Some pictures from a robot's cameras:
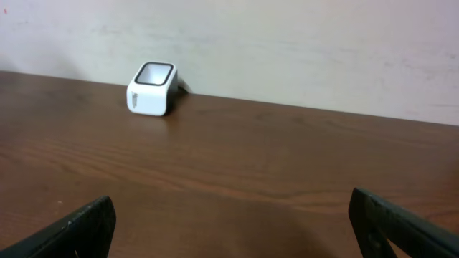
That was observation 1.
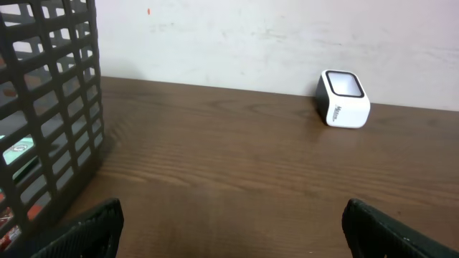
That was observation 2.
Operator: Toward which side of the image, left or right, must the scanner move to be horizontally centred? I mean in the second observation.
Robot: Left.
